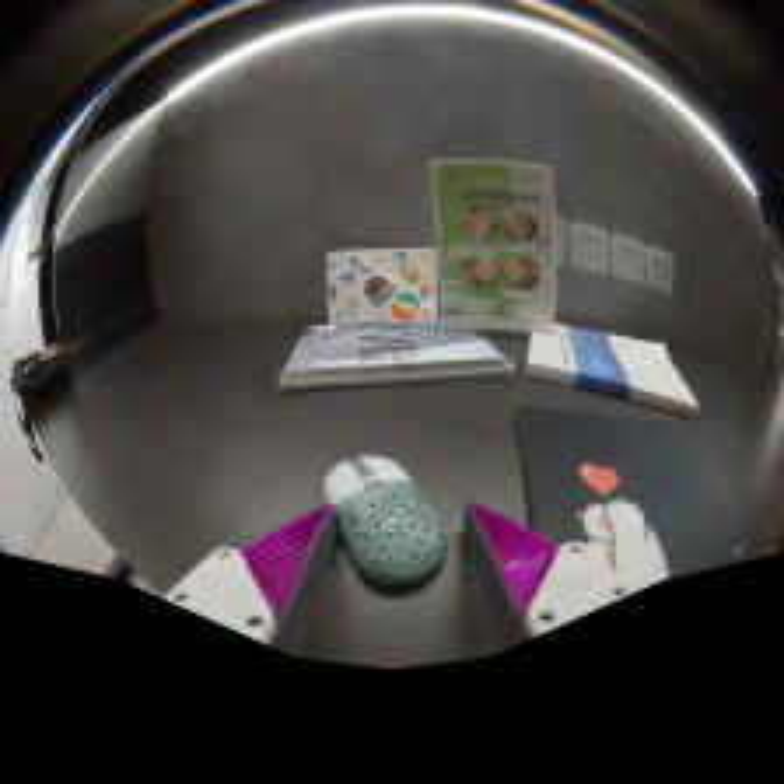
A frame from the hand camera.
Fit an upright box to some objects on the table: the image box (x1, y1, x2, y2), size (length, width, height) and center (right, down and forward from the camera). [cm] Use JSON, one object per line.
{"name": "green computer mouse", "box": [326, 455, 448, 584], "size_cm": [8.2, 4.9, 4.4], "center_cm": [-0.6, 8.0, 16.8]}

